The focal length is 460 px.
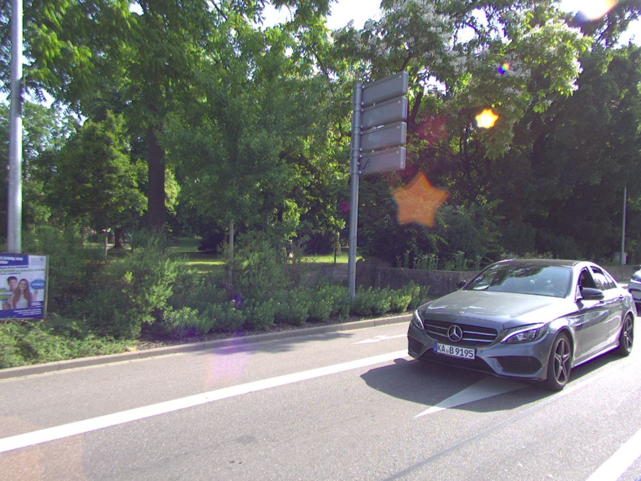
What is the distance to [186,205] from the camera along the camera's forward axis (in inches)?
458

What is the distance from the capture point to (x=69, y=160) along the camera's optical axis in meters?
26.3

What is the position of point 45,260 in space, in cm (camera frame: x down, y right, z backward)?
(27, -384, -610)

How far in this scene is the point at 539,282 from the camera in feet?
26.7

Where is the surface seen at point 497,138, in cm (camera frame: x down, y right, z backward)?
(-345, 624, -1667)

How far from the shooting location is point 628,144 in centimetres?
2046

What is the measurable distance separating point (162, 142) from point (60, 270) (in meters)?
3.20

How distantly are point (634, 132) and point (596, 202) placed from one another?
829cm

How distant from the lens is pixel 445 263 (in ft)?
50.7

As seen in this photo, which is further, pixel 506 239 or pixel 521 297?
pixel 506 239

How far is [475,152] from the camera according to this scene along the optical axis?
86.2 feet

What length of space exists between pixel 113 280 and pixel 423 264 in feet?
32.6

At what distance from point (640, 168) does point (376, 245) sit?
15741mm

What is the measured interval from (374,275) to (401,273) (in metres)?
1.22

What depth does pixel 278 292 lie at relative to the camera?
9.33 metres

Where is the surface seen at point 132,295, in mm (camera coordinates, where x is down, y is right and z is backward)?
(779, -2765, -6519)

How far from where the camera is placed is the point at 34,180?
51906 millimetres

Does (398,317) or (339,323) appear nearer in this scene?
(339,323)

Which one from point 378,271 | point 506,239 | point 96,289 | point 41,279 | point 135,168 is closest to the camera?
point 41,279

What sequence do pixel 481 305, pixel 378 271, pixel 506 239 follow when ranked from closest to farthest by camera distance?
pixel 481 305 < pixel 378 271 < pixel 506 239

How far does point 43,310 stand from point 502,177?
19.5m

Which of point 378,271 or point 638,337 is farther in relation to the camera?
point 378,271

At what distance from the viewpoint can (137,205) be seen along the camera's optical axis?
27145 millimetres
